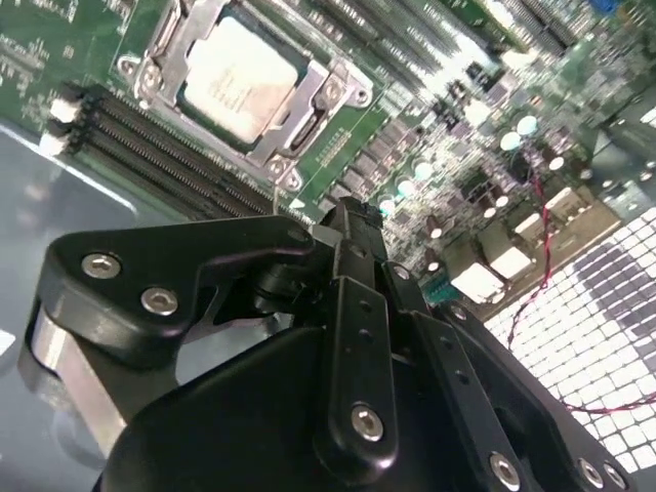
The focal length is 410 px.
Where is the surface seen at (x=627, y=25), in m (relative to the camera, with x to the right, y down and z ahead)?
(0.122, -0.088, 0.163)

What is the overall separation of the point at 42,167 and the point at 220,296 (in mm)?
167

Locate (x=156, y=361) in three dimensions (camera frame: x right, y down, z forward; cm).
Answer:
(-2.9, 2.0, 6.9)

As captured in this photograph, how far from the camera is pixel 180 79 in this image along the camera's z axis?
18.2 centimetres

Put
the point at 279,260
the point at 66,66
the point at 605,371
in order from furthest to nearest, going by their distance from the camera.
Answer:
1. the point at 66,66
2. the point at 605,371
3. the point at 279,260

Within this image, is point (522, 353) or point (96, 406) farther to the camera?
point (522, 353)

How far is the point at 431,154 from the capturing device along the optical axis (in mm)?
200

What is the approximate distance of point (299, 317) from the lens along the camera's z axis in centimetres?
10.9

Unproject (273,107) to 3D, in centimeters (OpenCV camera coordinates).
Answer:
(-2.4, -6.3, 18.6)

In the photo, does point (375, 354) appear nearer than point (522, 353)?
Yes

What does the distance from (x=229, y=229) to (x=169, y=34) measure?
4.85 inches

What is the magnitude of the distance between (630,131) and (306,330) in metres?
0.17

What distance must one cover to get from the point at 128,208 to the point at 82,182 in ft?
0.08

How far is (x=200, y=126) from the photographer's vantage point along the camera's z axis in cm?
19.6

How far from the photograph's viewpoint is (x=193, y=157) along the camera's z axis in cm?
20.9

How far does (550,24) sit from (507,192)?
0.08 metres

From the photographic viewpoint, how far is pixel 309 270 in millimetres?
110

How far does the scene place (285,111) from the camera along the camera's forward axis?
187 millimetres

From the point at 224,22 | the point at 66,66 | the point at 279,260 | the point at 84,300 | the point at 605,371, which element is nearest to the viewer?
the point at 84,300

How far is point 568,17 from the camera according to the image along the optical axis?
0.535 ft

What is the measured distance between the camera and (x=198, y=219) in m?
0.23

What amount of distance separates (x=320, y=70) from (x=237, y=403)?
0.498 feet

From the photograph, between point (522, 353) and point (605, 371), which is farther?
point (522, 353)
